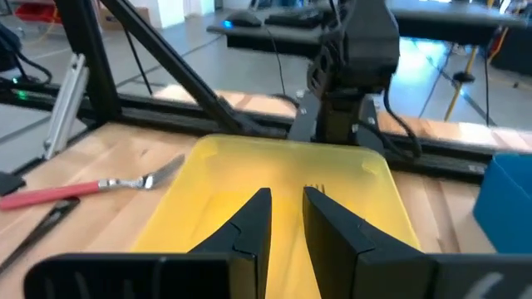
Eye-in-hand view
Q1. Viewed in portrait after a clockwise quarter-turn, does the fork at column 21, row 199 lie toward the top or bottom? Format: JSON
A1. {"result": "top"}

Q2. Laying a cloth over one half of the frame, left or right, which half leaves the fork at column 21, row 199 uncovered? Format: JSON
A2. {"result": "right"}

